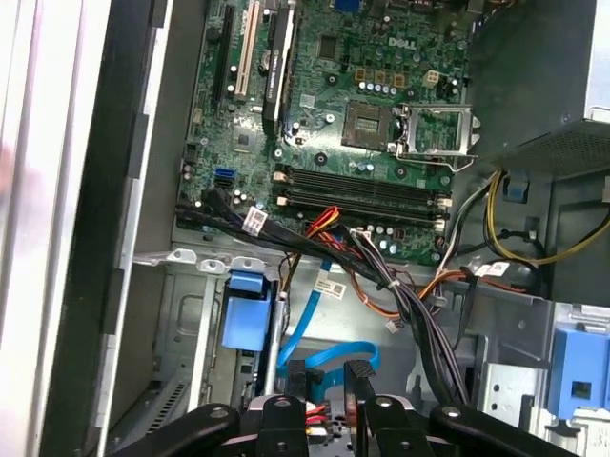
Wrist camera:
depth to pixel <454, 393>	23.8 cm
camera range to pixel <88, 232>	17.5 cm
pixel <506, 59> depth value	30.5 cm
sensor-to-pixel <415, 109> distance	34.7 cm
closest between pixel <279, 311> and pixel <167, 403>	pixel <279, 311>
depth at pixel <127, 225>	18.2 cm
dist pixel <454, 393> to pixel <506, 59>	26.2 cm
